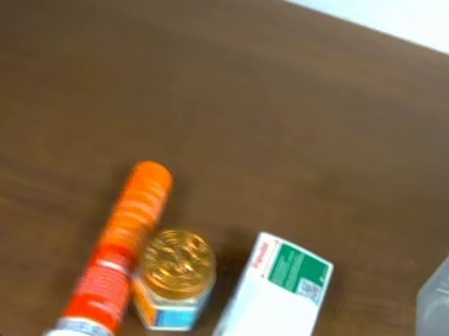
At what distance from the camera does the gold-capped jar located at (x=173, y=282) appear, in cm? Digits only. 24.4
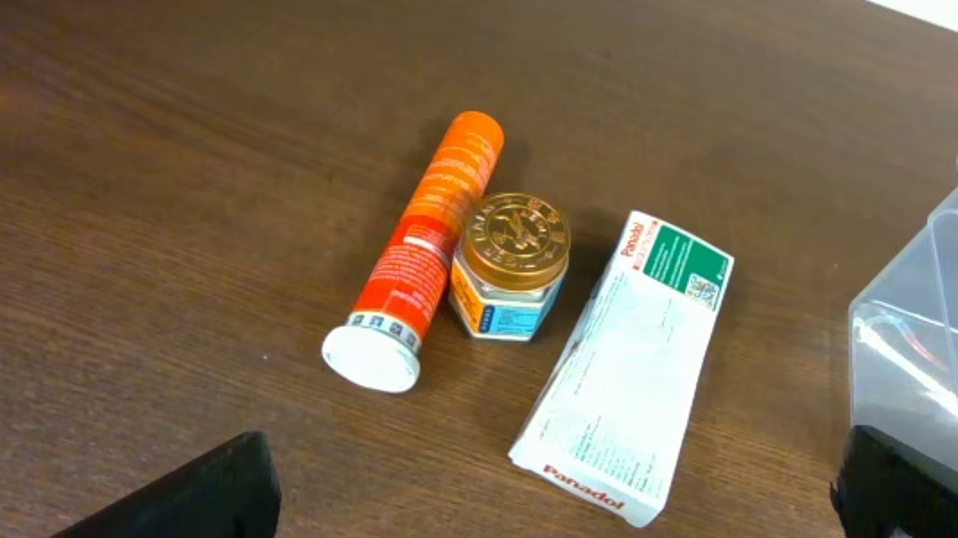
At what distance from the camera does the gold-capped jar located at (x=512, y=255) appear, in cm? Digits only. 20.4
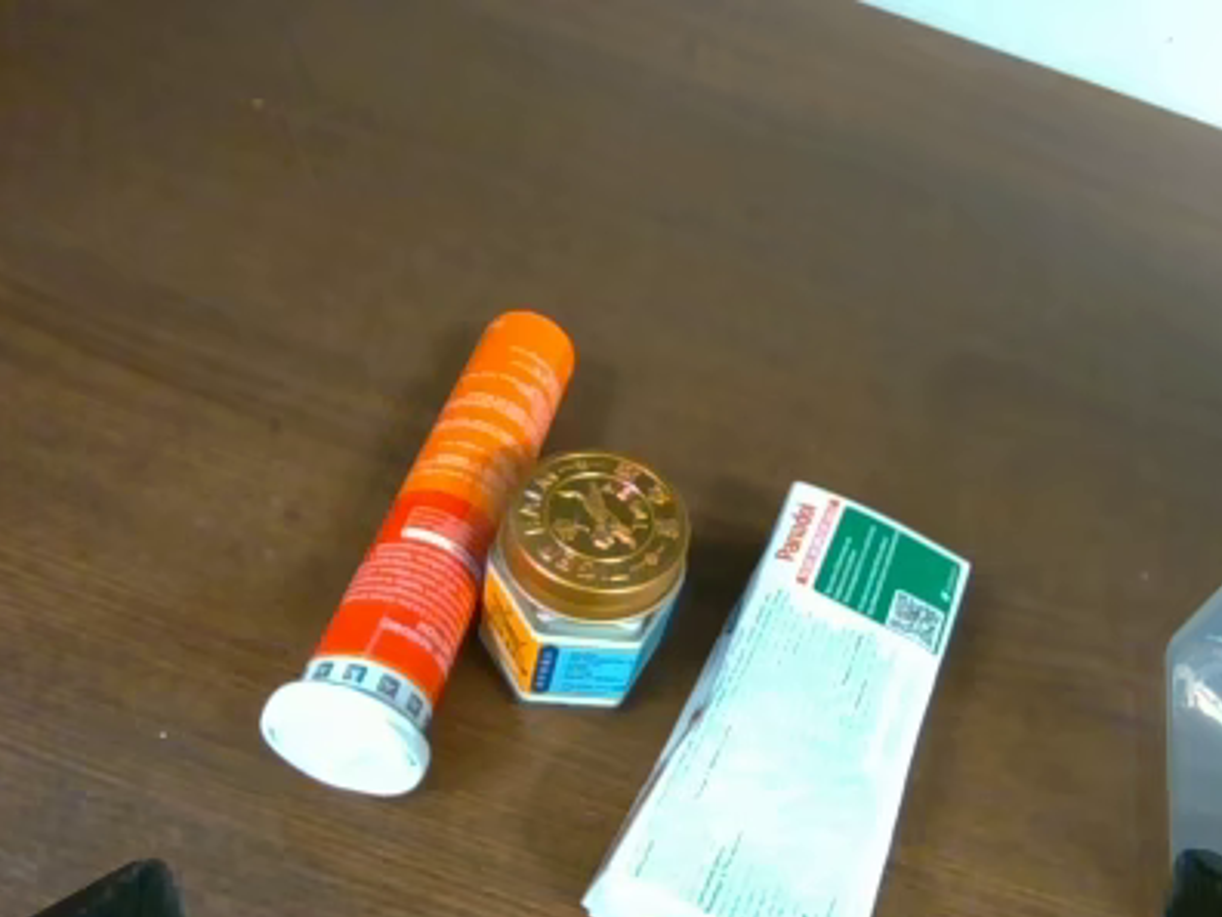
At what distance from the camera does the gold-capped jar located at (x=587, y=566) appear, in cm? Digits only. 20.4
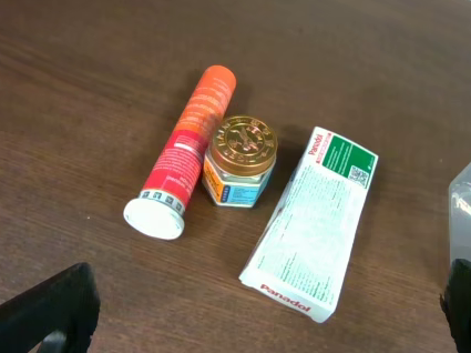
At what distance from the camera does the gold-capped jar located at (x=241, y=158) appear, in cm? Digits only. 20.4
